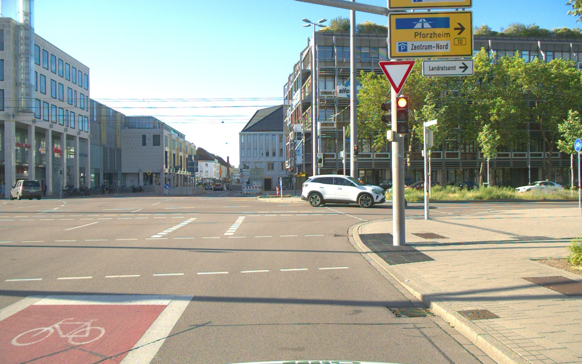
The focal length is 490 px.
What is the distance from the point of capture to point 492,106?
5538cm

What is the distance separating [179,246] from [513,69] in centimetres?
5450

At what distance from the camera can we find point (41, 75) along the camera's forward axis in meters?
67.9

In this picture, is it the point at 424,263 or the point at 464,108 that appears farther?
the point at 464,108

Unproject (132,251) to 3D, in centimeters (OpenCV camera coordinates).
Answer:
(-340, 144, 1017)

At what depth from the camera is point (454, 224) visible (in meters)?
15.8

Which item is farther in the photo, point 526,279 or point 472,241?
point 472,241

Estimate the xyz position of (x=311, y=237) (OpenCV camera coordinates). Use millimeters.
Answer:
(422, 1467, 12967)

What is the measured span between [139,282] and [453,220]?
1277 centimetres

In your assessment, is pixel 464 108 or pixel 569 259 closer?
pixel 569 259

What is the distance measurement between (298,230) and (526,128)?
2527 inches

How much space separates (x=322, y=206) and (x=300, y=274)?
17860 millimetres

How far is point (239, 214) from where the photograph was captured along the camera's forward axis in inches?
835

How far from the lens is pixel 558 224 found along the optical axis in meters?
14.9

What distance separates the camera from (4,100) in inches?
2370

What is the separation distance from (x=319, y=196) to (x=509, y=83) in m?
40.7

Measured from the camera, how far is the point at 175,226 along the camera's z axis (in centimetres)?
1585

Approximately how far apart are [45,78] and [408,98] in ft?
166

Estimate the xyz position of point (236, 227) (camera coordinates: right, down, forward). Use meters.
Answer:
(-1.85, 1.46, 15.31)

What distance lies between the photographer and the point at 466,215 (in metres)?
19.8

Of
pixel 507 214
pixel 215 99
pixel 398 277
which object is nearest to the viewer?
pixel 398 277

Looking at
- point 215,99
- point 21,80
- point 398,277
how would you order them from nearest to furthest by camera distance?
1. point 398,277
2. point 215,99
3. point 21,80

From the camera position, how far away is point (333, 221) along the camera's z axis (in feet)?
58.0
